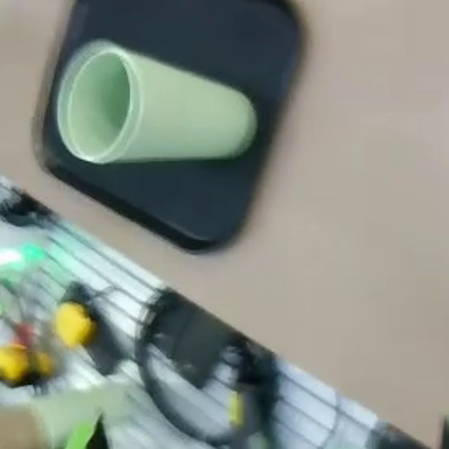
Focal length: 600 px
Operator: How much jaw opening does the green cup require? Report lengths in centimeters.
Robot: 7.6
